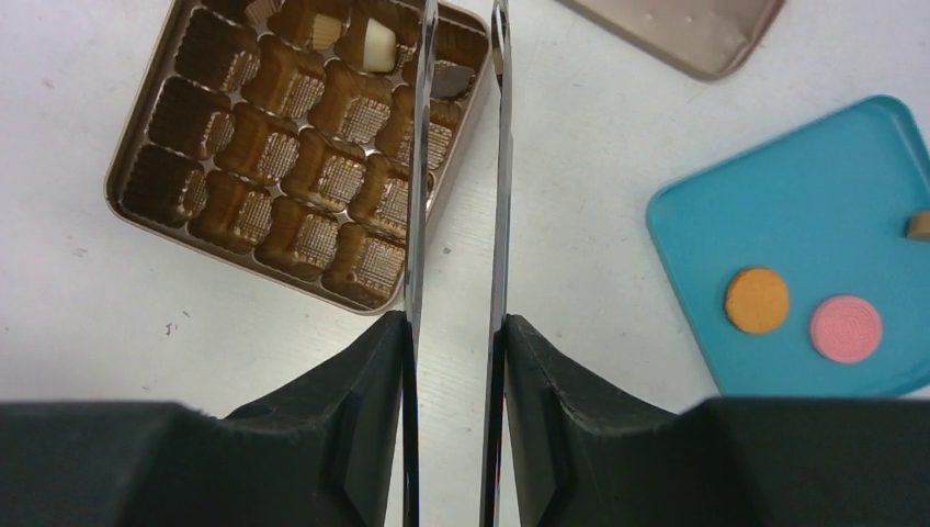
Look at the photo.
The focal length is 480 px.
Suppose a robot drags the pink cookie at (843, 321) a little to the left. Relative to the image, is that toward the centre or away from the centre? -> toward the centre
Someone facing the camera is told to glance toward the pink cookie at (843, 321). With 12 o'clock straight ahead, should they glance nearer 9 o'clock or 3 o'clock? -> 9 o'clock
